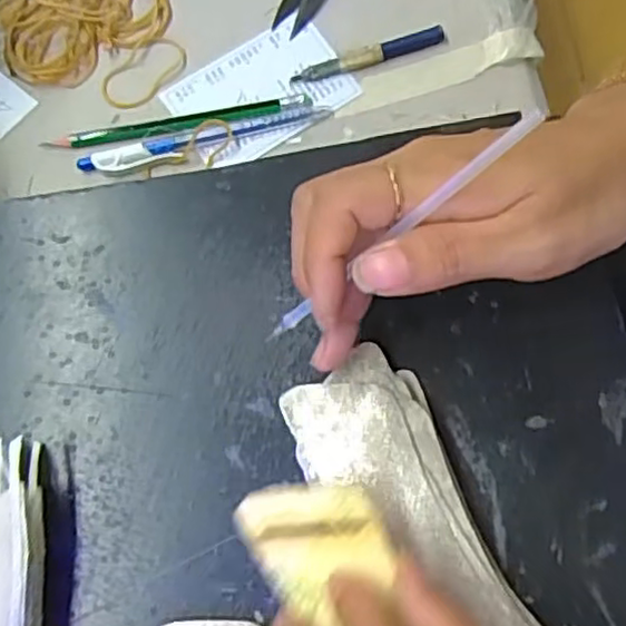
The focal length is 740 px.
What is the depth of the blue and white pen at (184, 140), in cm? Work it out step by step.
Edges: (78, 170), (328, 108)
True size across the view ≈ 14.0 cm
Apparent size = √((328 − 78)² + (170 − 108)²) = 258 px
Distance = focal length × true size ÷ apparent size = 740 × 14.0 ÷ 258 = 40.2 cm
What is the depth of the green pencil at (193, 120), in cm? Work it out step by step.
Edges: (49, 146), (311, 101)
True size across the view ≈ 14.6 cm
Apparent size = √((311 − 49)² + (146 − 101)²) = 266 px
Distance = focal length × true size ÷ apparent size = 740 × 14.6 ÷ 266 = 40.6 cm
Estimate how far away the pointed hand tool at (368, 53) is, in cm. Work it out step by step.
Edges: (291, 82), (444, 32)
True size across the view ≈ 9.0 cm
Apparent size = √((444 − 291)² + (82 − 32)²) = 161 px
Distance = focal length × true size ÷ apparent size = 740 × 9.0 ÷ 161 = 41.4 cm
